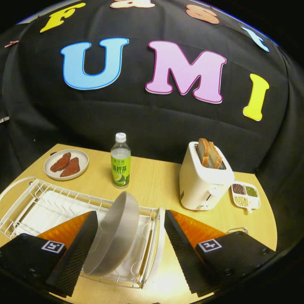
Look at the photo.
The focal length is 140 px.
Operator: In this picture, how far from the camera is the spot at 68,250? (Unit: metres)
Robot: ~0.056 metres
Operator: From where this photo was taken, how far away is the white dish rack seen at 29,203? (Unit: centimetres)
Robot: ~28.4 centimetres
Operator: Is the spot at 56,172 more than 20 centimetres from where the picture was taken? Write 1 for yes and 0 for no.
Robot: 1
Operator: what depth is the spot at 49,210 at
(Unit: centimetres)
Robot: ~29.4 centimetres
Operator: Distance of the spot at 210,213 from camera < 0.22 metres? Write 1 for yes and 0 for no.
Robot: 0
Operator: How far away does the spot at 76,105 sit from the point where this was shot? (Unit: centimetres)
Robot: ~52.9 centimetres
